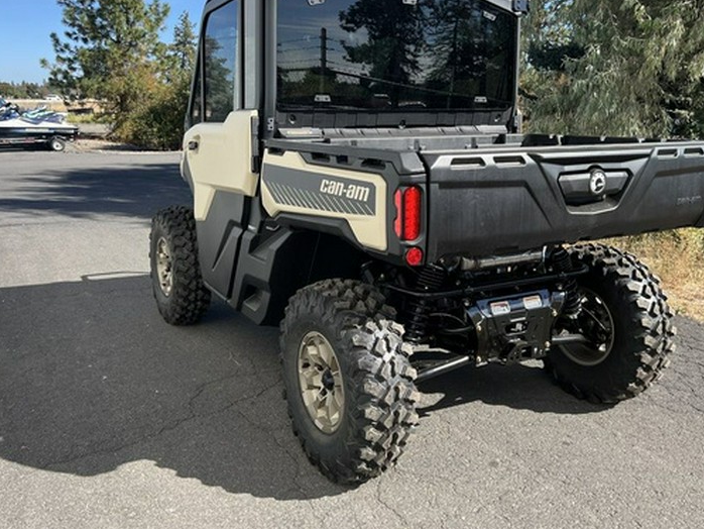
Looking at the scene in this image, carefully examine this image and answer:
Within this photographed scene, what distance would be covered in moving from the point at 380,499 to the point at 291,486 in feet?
1.41

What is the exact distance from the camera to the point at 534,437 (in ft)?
12.3

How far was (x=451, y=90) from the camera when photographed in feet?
14.2

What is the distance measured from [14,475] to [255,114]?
217 centimetres

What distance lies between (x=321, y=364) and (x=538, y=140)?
7.56 ft

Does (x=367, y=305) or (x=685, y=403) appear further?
(x=685, y=403)

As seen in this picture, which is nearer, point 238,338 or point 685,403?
point 685,403

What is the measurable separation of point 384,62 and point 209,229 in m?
1.61

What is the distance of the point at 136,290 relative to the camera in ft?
22.1

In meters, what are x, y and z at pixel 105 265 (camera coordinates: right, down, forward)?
(-2.81, 0.00, 7.90)

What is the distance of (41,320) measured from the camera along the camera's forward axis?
19.0 feet

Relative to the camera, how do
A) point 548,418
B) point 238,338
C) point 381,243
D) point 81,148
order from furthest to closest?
1. point 81,148
2. point 238,338
3. point 548,418
4. point 381,243

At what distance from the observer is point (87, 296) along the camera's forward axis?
257 inches

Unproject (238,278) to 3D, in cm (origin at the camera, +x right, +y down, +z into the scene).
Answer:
(-69, 8, 420)

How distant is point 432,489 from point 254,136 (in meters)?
2.04

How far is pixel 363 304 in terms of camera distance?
3269 mm

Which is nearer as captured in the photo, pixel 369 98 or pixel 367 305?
pixel 367 305

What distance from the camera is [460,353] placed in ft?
12.2

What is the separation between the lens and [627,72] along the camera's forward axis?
8.62 meters

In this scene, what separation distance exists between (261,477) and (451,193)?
1.67m

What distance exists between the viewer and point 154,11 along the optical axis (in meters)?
31.6

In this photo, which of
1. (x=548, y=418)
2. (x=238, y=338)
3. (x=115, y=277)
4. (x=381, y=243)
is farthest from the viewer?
(x=115, y=277)

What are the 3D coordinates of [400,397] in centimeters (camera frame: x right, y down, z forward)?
(22, 59, 309)
